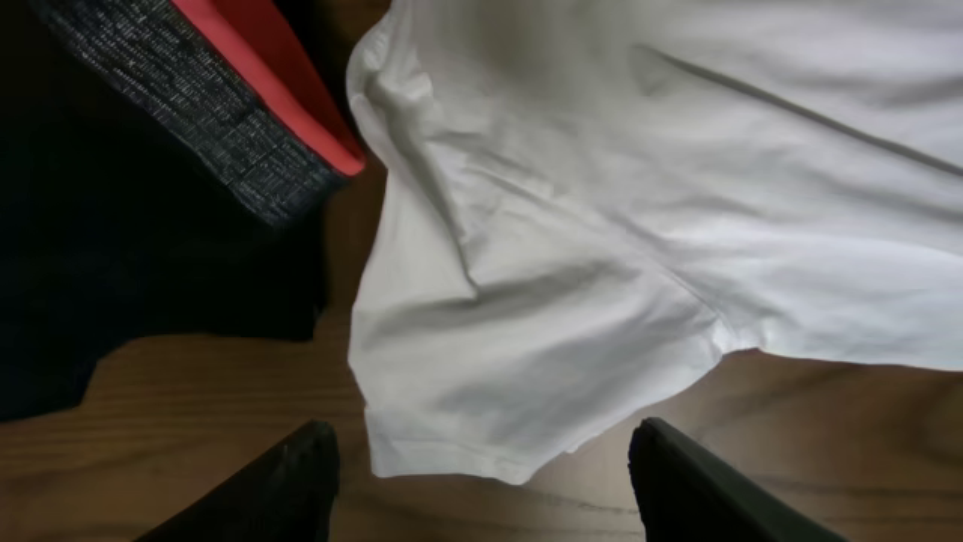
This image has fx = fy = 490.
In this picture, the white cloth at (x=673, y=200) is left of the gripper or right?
right
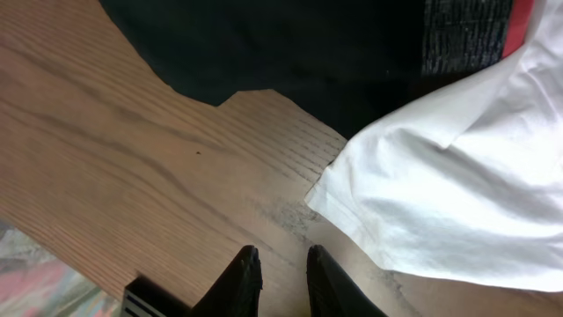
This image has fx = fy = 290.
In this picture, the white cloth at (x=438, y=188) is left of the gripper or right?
right
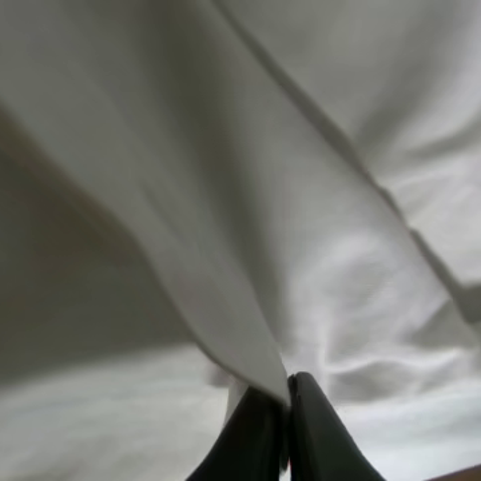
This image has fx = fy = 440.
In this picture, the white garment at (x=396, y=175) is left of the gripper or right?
right
